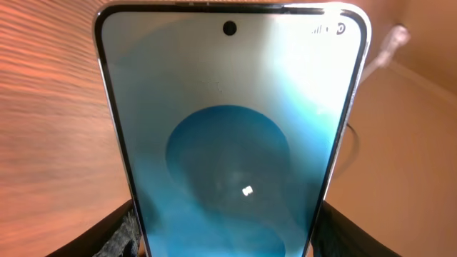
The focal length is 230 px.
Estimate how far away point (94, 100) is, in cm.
15.6
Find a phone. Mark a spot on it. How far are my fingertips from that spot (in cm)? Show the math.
Where the fingertips would meet: pixel (226, 211), depth ≈ 9.5 cm
Phone: pixel (230, 76), depth ≈ 6.3 cm
Forward = object depth − fingertip depth = 6.3 − 9.5 = -3.2 cm
Right of the fingertips ≈ 0.2 cm
Down from the fingertips ≈ -4.8 cm
Total distance = √(forward² + right² + down²) = √((-3.2)² + 0.2² + (-4.8)²) = 5.8 cm
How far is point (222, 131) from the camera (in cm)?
7.1
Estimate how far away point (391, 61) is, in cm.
79.7
